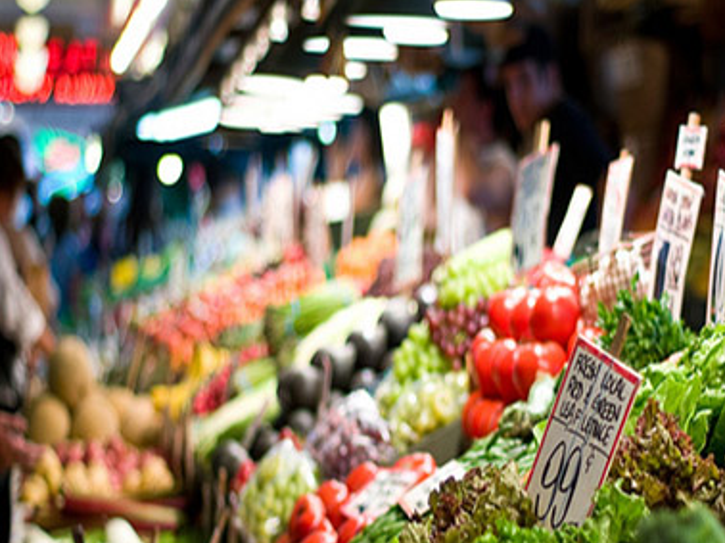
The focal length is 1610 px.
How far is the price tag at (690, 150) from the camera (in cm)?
409.4
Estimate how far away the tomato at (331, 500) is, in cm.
527.3
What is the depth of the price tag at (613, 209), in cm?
486.7
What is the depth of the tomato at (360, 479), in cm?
538.7
